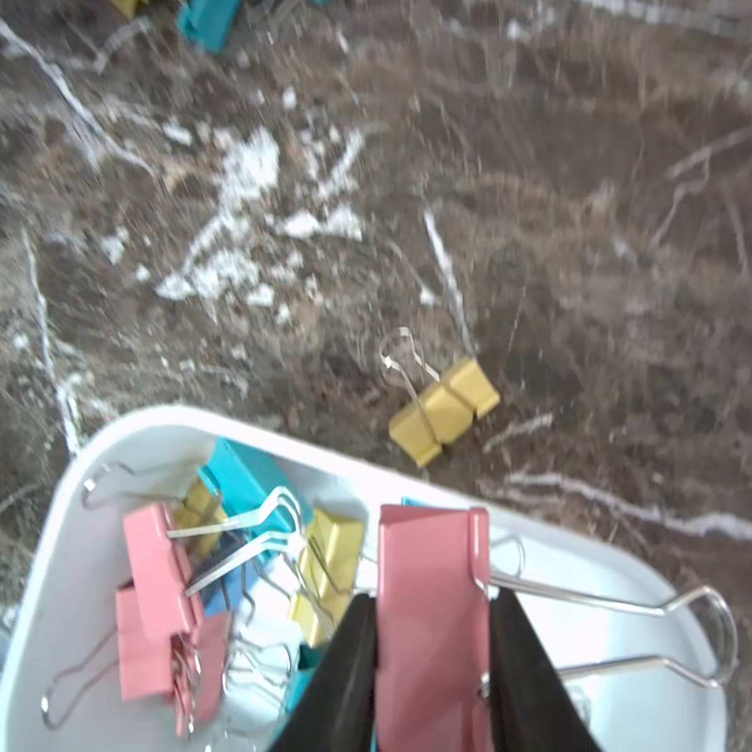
To get the teal clip at (x=203, y=29) centred in the shot as soon as possible, should the camera turn right or left?
Answer: left
Reading the image from its top edge downward, does the pink clip at (x=170, y=612) come after the teal clip at (x=203, y=29)?
Answer: yes
After turning this image a quarter turn counterclockwise, is the teal clip at (x=203, y=29) above or below the yellow clip at (x=333, y=534)?
Answer: below
If the robot visits the yellow clip at (x=333, y=534) first and then the pink clip at (x=170, y=612), which way does it travel between them, left or right?
Answer: left
